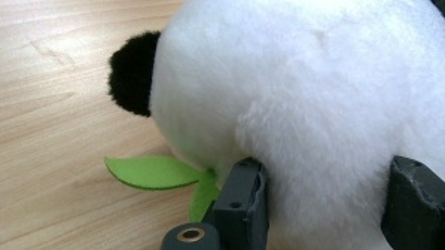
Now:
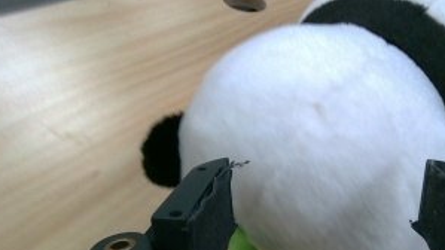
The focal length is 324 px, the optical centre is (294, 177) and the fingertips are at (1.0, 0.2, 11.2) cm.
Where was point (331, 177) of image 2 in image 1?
[320, 123]
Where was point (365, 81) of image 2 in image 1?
[385, 21]
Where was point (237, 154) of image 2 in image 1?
[212, 76]
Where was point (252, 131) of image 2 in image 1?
[234, 49]
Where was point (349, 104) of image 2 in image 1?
[359, 42]
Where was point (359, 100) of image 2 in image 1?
[373, 41]
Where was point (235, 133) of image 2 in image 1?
[214, 49]
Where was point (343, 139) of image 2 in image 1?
[343, 80]
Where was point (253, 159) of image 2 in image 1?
[229, 85]
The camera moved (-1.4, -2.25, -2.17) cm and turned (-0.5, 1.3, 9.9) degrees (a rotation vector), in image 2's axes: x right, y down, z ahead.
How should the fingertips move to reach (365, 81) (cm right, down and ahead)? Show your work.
Match in image 1: (385, 21)
Lens distortion: small
Corrected for the turn = (385, 21) rotated by (0.5, -1.3, -9.9) degrees = (349, 6)
Disparity in y = 6 - 81 = -75 px
Pixels from centre = 6 - 177 = -171 px
Depth = (focal length · move down - pixels from centre · move ahead) / disparity = (324 · (-2.25) - (-171) · (-2.17)) / (-75) = (-729 - 371.07) / (-75) = -1100.07 / (-75) = 14.7 cm
Right of the camera = (x - centre x) · depth / focal length = (365 - 294) · 14.7 / 324 = 3.2 cm
Down from the camera = (y - centre y) · depth / focal length = (81 - 177) · 14.7 / 324 = -4.4 cm
From the fingertips = (right, down, depth) - fingertips = (3.2, -4.4, 14.7) - (1.0, 0.2, 11.2) = (2.2, -4.6, 3.5) cm
Would the fingertips close on that exact spot? no
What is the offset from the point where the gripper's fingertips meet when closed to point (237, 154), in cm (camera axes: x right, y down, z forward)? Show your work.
Match in image 1: (212, 76)
Lens distortion: small
Corrected for the turn = (212, 76) rotated by (0.5, -1.3, -9.9) degrees = (187, 89)
Disparity in y = 89 - 154 = -65 px
Pixels from centre = 89 - 177 = -88 px
Depth = (focal length · move down - pixels from centre · move ahead) / disparity = (324 · (-2.25) - (-88) · (-2.17)) / (-65) = (-729 - 190.96) / (-65) = -919.96 / (-65) = 14.2 cm
Right of the camera = (x - centre x) · depth / focal length = (237 - 294) · 14.2 / 324 = -2.5 cm
Down from the camera = (y - centre y) · depth / focal length = (154 - 177) · 14.2 / 324 = -1.0 cm
From the fingertips = (right, down, depth) - fingertips = (-2.5, -1.0, 14.2) - (1.0, 0.2, 11.2) = (-3.5, -1.2, 3.0) cm
Would the fingertips close on that exact spot? no
